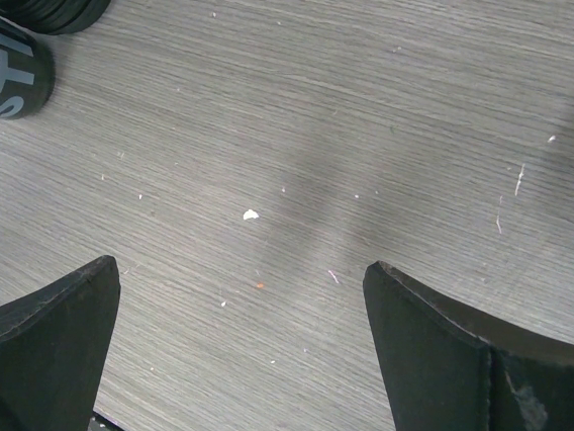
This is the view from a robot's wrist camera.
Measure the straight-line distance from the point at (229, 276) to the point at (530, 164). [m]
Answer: I get 0.186 metres.
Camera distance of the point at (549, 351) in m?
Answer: Its depth is about 0.076 metres.
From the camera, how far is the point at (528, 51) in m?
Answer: Maybe 0.238 metres.
